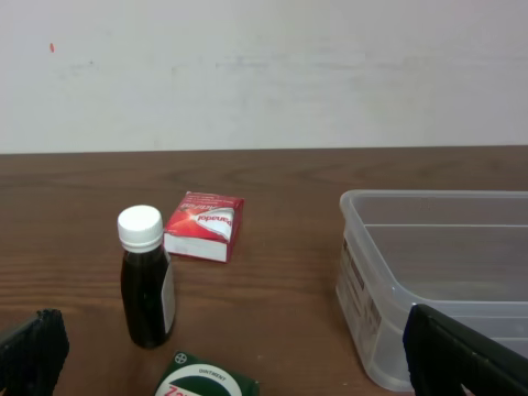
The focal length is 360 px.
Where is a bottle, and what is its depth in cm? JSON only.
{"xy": [147, 271], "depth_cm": 24.9}
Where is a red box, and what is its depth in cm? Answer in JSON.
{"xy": [206, 219], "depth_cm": 37.7}
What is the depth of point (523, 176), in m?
0.555
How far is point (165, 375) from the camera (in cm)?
24.1
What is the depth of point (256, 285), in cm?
34.7
